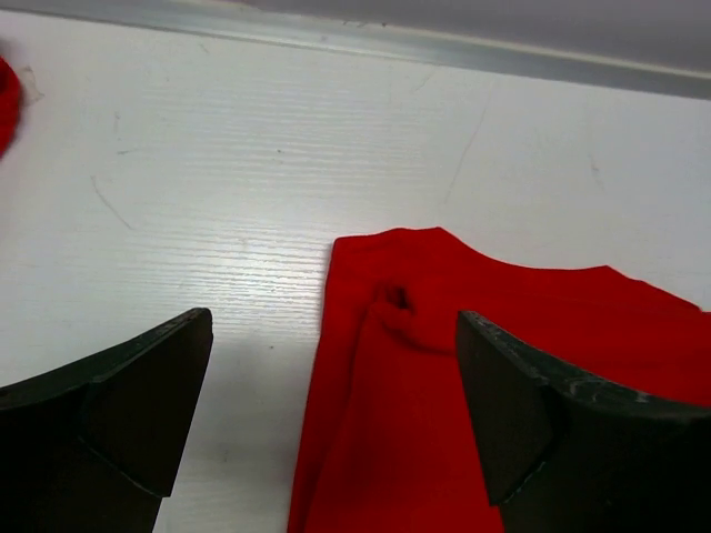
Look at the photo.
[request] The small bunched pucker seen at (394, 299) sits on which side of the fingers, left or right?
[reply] Right for the small bunched pucker seen at (394, 299).
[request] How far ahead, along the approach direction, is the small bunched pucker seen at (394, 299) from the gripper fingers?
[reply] About 7.1 cm, forward only.
